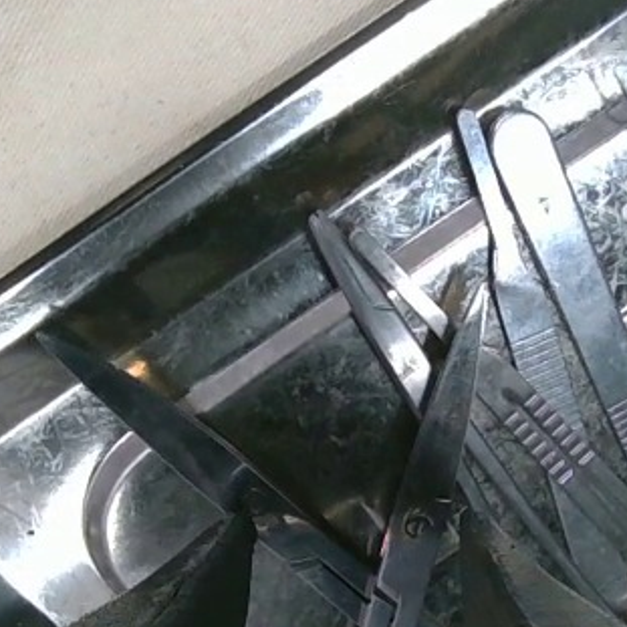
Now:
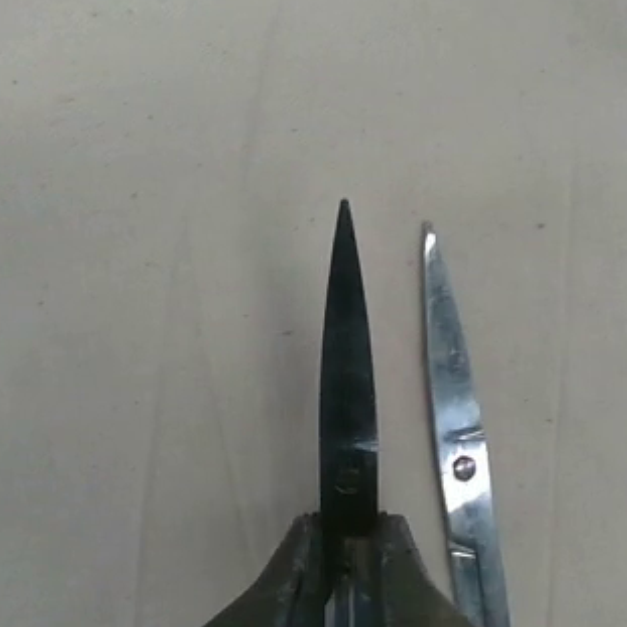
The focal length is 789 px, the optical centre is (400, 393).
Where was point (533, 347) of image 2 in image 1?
out of view
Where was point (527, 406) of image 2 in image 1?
out of view
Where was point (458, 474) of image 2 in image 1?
out of view
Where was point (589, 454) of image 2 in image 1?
out of view
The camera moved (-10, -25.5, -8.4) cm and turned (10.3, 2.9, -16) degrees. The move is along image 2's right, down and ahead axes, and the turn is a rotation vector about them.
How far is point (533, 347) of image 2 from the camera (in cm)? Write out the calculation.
In image 1: out of view, so can't triangulate
Depth ~ 15.3 cm
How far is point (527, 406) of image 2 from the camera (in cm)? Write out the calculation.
In image 1: out of view, so can't triangulate
Depth ~ 15.5 cm
